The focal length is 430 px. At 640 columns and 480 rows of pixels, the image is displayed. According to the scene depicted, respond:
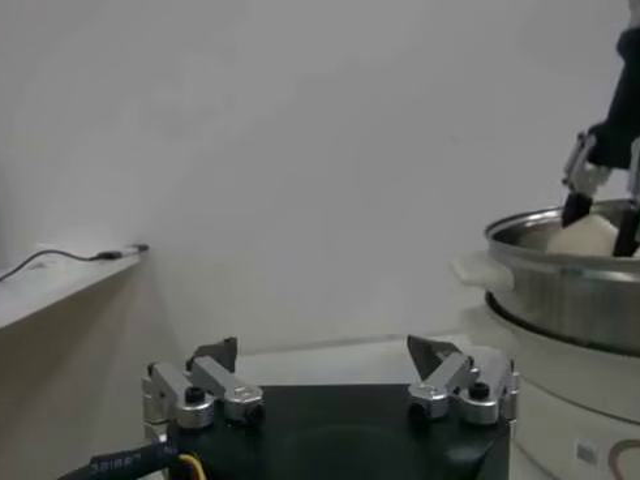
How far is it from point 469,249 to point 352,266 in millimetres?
196

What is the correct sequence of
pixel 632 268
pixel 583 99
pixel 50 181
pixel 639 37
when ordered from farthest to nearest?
pixel 50 181 → pixel 583 99 → pixel 639 37 → pixel 632 268

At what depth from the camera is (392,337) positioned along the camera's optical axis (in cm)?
74.9

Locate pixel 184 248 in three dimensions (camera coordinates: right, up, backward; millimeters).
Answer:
(-238, -15, -740)

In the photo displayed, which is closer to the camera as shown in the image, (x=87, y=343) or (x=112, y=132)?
(x=112, y=132)

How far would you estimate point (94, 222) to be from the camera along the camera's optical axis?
74.1cm

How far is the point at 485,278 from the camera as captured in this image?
407 millimetres

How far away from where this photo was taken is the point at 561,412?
1.213 feet

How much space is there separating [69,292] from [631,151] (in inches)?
25.09

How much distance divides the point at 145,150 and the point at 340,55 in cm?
36.0

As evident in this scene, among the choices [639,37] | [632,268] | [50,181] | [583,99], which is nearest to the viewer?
[632,268]

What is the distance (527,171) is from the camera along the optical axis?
2.280 ft

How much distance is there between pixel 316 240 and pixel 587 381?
45.5 centimetres

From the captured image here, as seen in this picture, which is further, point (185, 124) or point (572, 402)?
point (185, 124)

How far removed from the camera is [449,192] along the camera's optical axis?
2.315ft

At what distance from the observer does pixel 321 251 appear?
0.731 m

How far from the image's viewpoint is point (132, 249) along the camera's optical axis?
2.371 feet

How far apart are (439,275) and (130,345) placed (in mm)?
569

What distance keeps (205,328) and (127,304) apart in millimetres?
150

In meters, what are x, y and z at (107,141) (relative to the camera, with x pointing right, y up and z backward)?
(-0.365, 0.169, -0.718)

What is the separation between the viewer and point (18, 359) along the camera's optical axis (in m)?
0.787

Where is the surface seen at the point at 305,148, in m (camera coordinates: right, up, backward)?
(-0.024, 0.150, -0.704)
